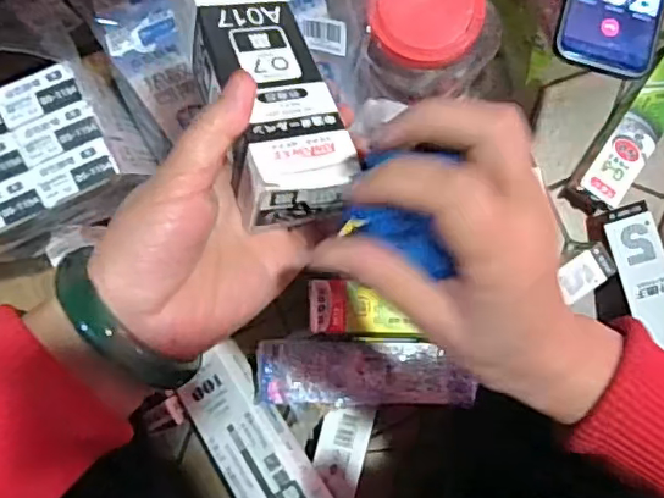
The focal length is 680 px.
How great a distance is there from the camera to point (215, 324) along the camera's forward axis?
302 millimetres

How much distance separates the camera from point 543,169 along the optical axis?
2.193ft

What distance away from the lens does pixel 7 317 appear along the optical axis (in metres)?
0.283

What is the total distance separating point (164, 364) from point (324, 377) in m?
0.329

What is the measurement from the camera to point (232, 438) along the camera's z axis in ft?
2.055

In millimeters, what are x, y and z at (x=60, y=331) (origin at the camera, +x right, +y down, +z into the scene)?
(-102, 31, 281)

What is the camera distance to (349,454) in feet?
2.089

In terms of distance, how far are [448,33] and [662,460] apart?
0.348 meters

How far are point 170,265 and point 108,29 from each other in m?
0.295

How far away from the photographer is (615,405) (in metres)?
0.281

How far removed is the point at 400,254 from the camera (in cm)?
26.2

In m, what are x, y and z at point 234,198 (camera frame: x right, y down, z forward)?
(-0.043, -0.025, 0.329)

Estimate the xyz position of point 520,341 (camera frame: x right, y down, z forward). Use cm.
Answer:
(7.6, 3.6, 26.4)

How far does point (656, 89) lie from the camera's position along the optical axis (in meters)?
0.634

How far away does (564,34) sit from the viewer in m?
0.496
